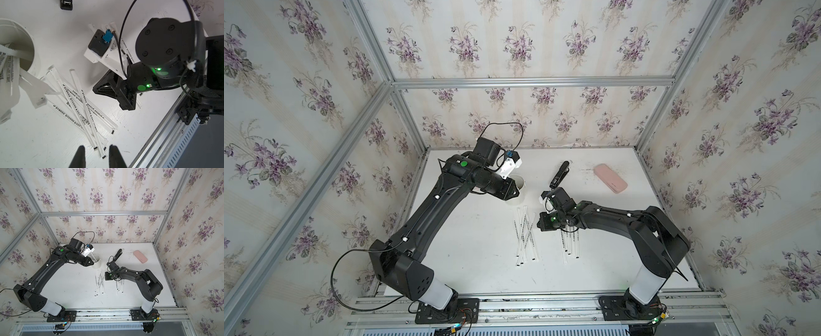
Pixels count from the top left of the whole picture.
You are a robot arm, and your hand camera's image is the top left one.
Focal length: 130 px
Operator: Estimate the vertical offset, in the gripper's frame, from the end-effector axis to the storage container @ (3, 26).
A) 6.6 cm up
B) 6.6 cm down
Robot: A) 6.6 cm up
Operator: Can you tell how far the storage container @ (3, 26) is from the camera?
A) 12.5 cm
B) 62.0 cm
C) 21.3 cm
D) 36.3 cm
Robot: C) 21.3 cm
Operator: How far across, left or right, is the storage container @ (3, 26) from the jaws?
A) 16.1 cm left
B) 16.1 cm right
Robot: A) 16.1 cm left
